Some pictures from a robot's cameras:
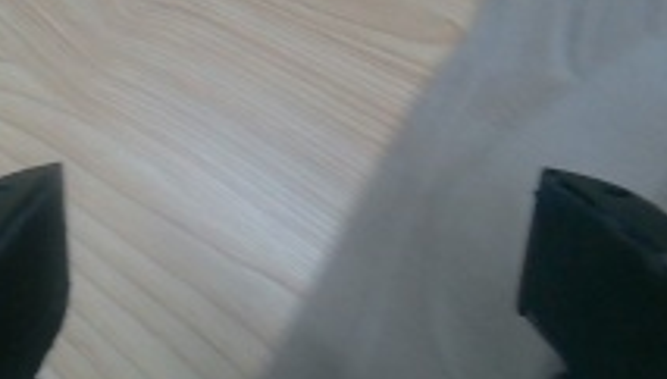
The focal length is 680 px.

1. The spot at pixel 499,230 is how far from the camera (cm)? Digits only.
17
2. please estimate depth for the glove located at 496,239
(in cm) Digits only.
17
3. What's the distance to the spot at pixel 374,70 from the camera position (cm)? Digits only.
20
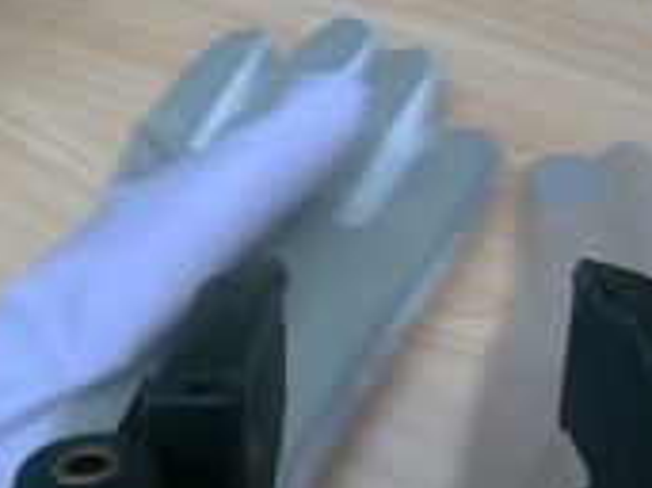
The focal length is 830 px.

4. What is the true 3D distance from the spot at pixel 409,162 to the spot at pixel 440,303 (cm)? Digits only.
5
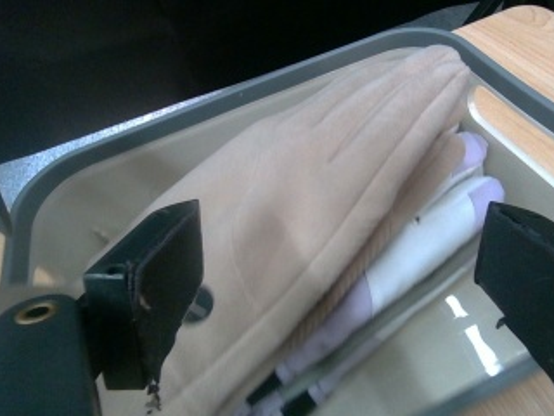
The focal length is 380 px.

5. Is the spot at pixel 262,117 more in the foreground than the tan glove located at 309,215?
nope
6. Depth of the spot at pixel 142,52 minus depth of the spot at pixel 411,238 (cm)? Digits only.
86
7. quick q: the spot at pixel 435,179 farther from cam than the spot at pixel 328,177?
yep
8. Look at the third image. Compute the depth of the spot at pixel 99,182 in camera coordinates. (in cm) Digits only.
23
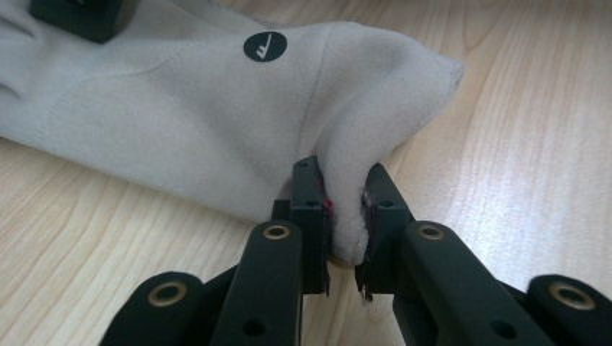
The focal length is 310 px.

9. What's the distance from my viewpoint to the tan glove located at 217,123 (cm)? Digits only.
12
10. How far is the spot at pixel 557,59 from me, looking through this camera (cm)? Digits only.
14
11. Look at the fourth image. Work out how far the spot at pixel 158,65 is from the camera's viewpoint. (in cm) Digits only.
13
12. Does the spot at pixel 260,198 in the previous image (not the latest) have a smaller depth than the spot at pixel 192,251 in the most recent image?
nope
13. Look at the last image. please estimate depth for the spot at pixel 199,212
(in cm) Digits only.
11
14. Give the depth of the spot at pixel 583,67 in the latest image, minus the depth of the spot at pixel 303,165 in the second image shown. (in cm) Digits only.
-7
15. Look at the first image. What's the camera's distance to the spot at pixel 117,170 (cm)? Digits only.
18
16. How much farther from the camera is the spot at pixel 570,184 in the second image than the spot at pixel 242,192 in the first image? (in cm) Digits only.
7
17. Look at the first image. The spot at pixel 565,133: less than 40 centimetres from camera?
yep
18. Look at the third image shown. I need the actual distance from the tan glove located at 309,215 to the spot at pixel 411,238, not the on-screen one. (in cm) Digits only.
5
